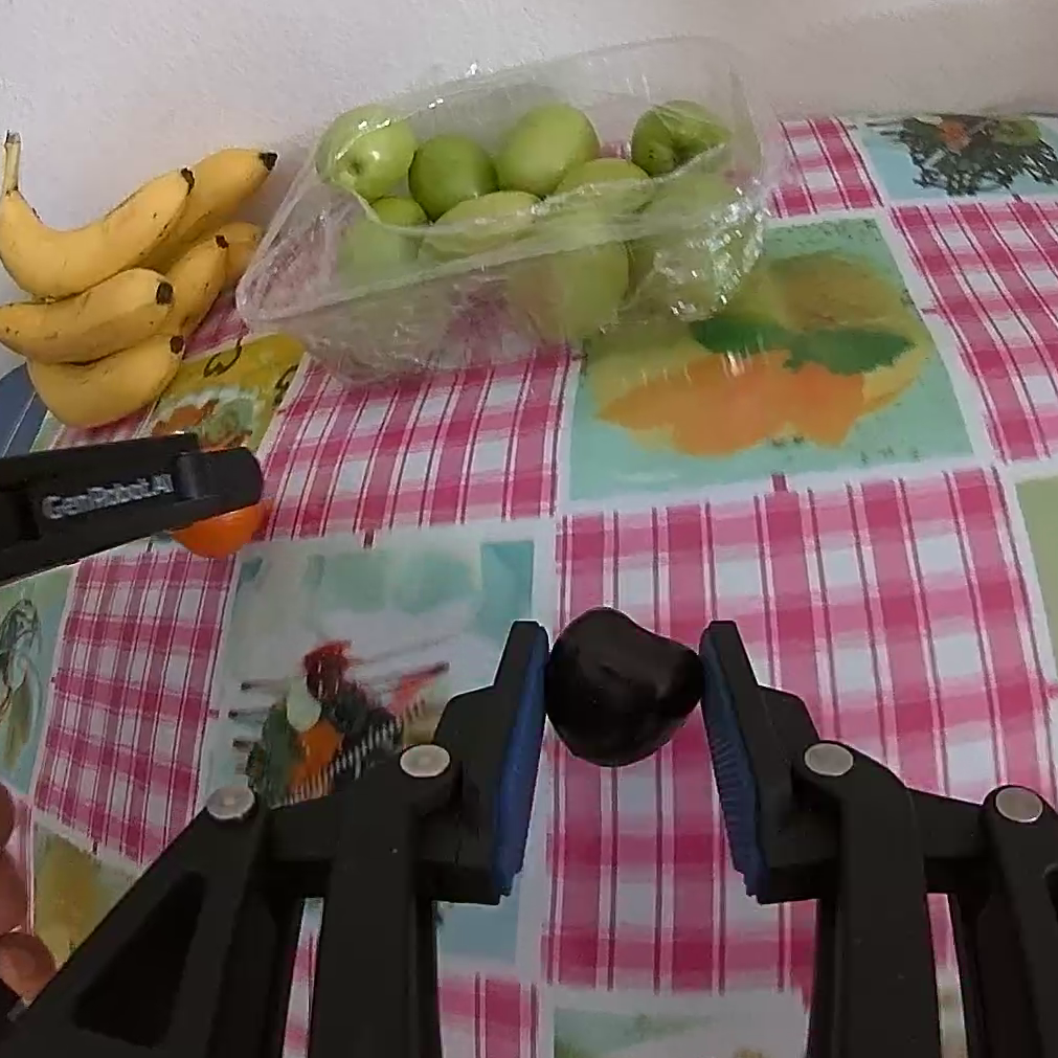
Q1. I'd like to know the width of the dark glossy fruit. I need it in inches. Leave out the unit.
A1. 1.1

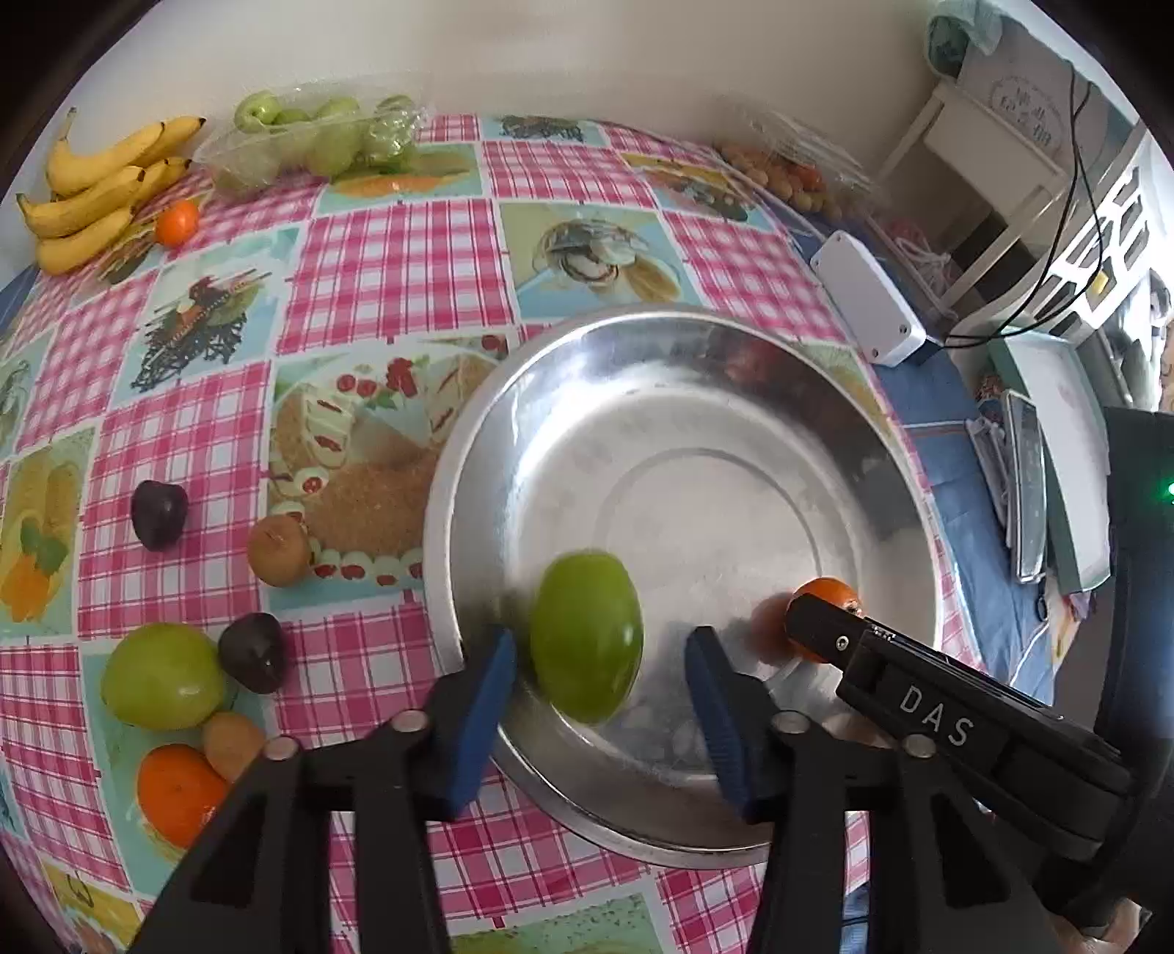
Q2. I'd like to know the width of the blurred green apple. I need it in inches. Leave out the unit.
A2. 1.4

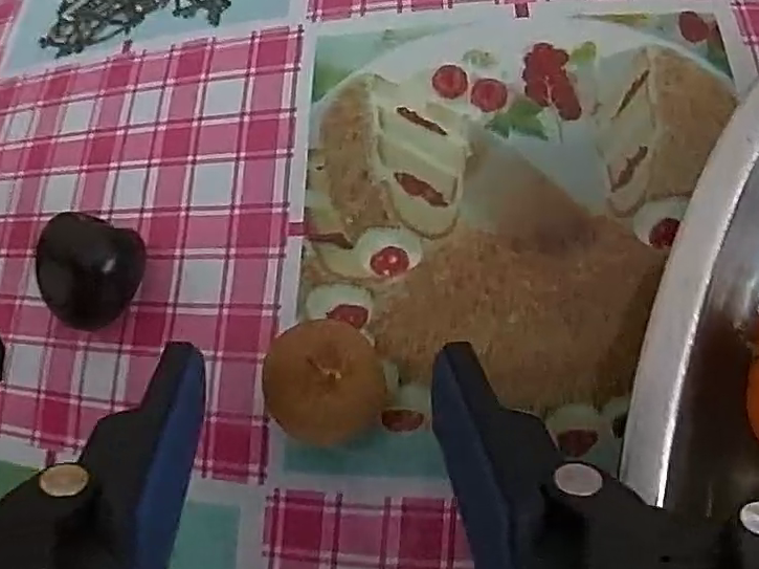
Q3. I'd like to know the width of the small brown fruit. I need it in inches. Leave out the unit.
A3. 0.9

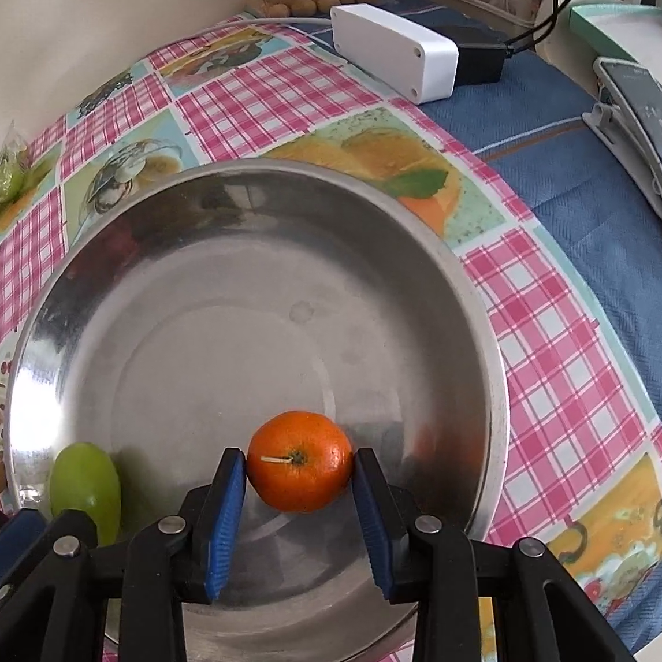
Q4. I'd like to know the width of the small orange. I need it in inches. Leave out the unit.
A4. 1.4

